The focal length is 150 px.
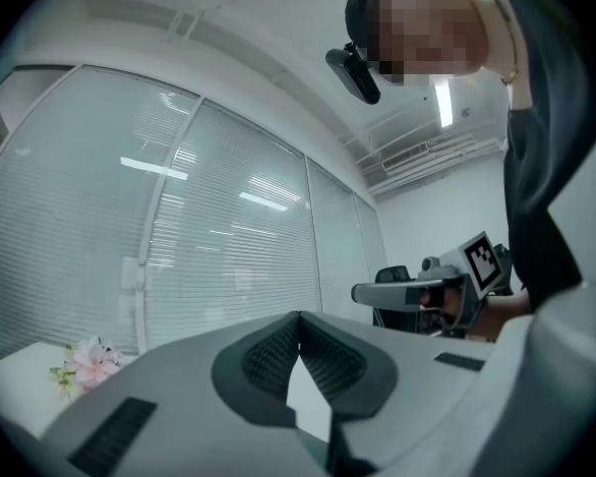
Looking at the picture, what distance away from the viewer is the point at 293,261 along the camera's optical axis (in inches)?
41.32

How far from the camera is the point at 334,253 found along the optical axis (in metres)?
1.416

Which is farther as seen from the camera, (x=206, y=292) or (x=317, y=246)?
(x=317, y=246)

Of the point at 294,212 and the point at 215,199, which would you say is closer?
the point at 215,199

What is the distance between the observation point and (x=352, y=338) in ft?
0.227

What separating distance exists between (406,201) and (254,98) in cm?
306.5

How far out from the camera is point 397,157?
7.323 ft

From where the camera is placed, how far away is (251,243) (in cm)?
86.5

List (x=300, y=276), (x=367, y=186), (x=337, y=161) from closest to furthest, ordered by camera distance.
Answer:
(x=300, y=276)
(x=337, y=161)
(x=367, y=186)

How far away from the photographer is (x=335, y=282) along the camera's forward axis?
1316mm

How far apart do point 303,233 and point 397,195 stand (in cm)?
272.2

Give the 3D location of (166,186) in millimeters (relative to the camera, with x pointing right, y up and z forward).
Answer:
(-641, 251, 588)

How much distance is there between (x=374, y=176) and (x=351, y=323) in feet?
11.826

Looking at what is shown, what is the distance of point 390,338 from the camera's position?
0.064m

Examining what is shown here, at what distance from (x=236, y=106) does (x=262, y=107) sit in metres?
0.361

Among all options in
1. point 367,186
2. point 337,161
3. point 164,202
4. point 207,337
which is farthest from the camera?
point 367,186

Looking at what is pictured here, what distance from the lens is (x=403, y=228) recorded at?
2.620 meters

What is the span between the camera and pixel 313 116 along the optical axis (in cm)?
206.3

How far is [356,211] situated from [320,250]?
3.865 feet

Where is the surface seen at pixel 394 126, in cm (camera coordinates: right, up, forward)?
(166.4, 192.4, 204.1)

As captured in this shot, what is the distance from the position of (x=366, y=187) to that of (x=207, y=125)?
287.3 cm

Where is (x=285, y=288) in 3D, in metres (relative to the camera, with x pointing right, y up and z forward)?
(-0.080, -0.317, 0.946)
